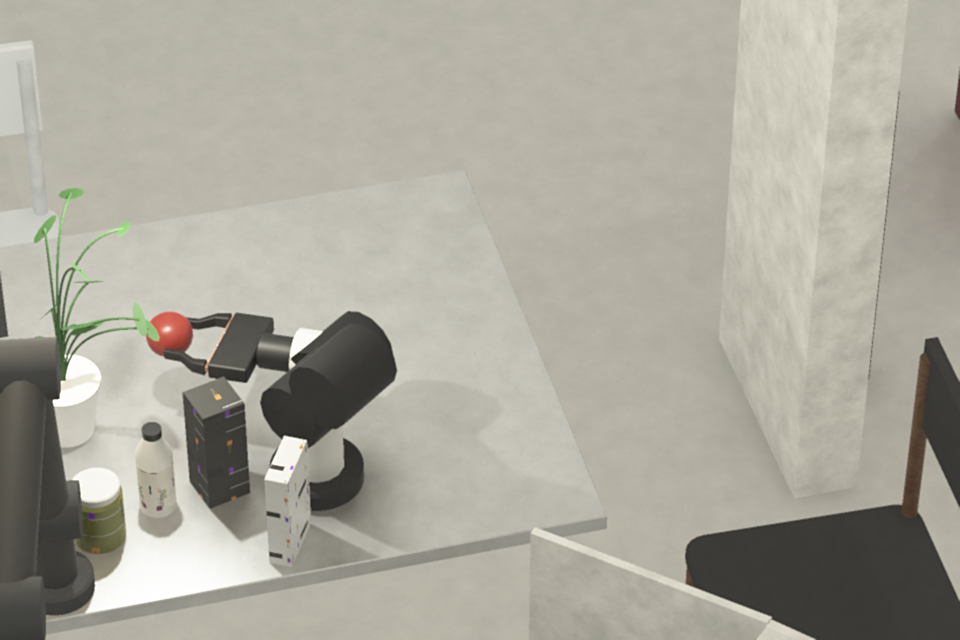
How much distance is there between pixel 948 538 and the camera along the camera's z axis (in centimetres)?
636.5

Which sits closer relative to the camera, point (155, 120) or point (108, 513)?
point (108, 513)

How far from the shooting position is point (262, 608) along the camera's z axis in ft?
20.435

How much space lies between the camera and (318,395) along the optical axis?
490.0 centimetres

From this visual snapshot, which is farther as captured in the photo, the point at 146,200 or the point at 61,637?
the point at 146,200

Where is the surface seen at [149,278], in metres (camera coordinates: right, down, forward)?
(-0.540, -0.068, 5.481)

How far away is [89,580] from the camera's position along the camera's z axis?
492.7 cm

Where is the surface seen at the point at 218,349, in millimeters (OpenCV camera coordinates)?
(-399, 45, 5119)

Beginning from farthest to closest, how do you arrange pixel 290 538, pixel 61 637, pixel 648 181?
pixel 648 181 > pixel 61 637 > pixel 290 538

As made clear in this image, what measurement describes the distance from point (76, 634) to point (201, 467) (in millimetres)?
1230

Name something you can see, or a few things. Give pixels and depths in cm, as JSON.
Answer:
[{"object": "jar", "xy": [101, 511], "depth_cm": 495.0}, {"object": "box", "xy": [216, 442], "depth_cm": 500.4}]

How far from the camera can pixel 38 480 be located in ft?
14.661

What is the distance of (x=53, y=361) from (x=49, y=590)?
0.537 m

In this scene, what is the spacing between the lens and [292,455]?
4.921 meters

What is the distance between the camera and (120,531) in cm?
500.2

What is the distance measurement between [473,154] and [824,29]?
5.241 ft

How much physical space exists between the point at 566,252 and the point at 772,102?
0.960 meters

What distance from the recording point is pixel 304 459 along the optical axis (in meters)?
4.951
